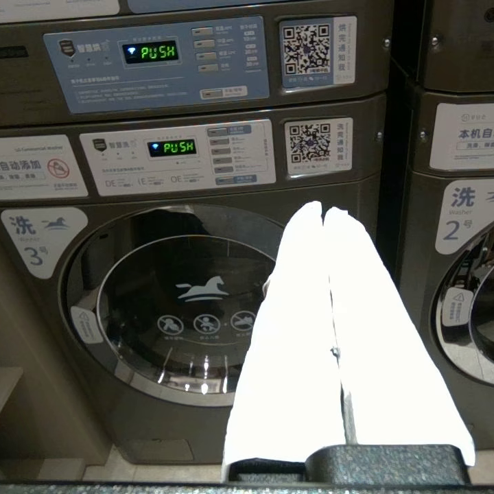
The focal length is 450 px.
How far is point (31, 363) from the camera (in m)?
1.013
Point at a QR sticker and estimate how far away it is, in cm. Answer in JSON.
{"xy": [304, 38], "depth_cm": 59.1}
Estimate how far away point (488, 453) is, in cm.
123.0
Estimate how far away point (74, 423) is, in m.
1.154
